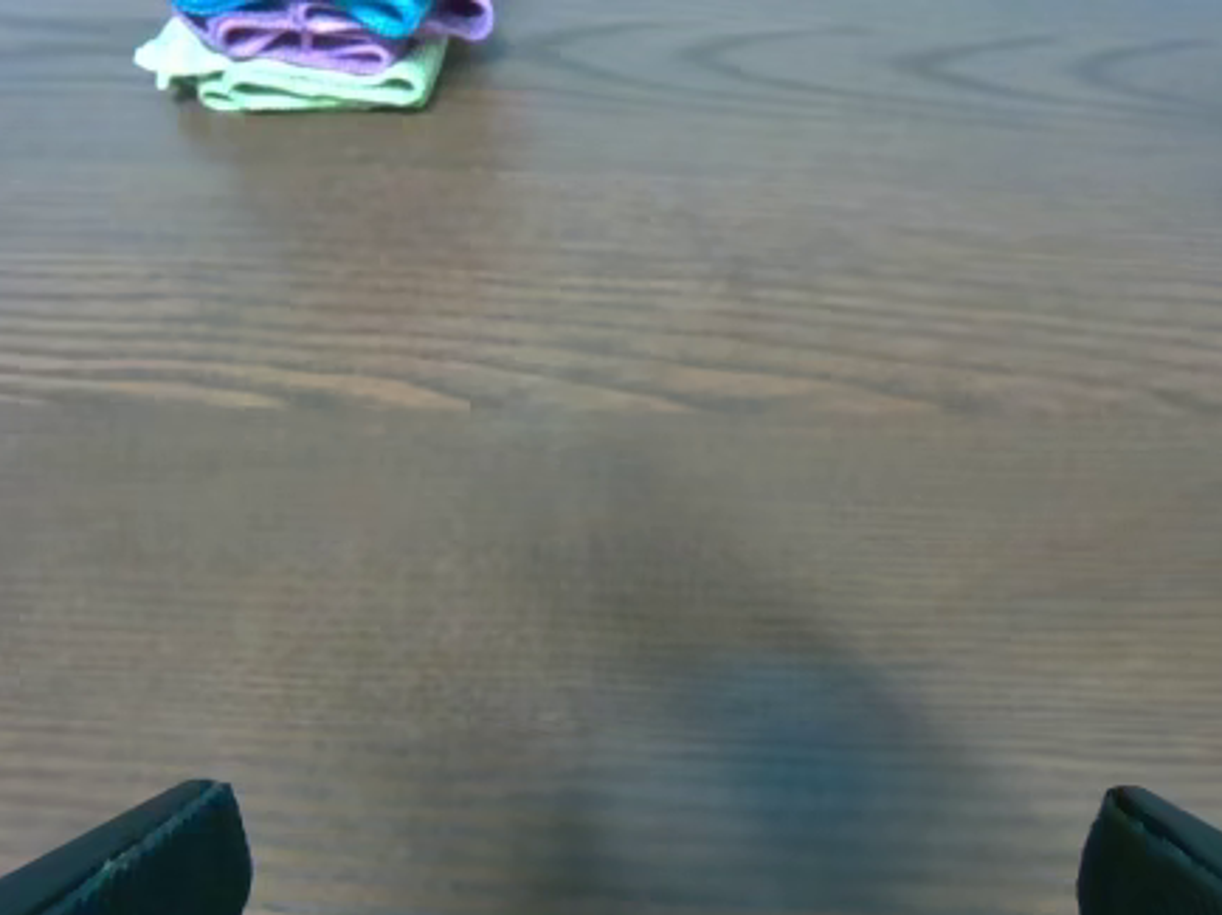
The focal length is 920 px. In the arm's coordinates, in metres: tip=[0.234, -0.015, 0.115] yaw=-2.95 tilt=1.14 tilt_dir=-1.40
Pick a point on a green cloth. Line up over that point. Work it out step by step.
Green cloth: pixel (240, 85)
Spot straight below the gripper: below the image
Error right in the image ~ -0.182 m
Error up in the image ~ 0.364 m
Image right, in the arm's axes = (cos(yaw), sin(yaw)) = (cos(-2.95), sin(-2.95)) = (-0.982, -0.190)
Image up, in the arm's axes = (-sin(yaw), cos(yaw)) = (0.190, -0.982)
Move = error right * image right + error up * image up = -0.182 * (-0.982, -0.190) + 0.364 * (0.190, -0.982) = (0.248, -0.323) m
Target = tip + move = (0.234, -0.015) + (0.248, -0.323) = (0.482, -0.338) m
Distance to move = sqrt(0.248**2 + (-0.323)**2) = 0.407 m
Lined up already (within 0.02 m)? 0.407 >= 0.02, so no
